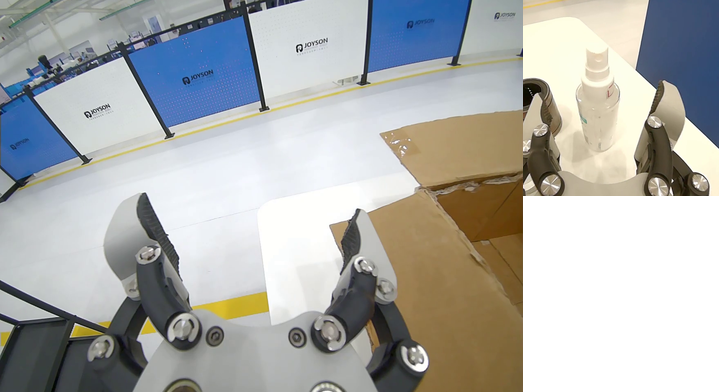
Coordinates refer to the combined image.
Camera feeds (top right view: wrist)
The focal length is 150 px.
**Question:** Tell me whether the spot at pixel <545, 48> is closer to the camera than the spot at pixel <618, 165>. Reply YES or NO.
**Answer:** NO

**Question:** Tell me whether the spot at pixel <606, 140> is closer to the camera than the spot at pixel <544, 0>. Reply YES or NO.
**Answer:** YES

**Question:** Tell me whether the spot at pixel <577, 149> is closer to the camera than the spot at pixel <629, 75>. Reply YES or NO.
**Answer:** YES

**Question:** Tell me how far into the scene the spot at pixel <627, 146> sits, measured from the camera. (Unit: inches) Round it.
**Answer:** Roughly 8 in

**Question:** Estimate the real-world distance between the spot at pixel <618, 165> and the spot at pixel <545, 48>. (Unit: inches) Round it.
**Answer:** Roughly 12 in

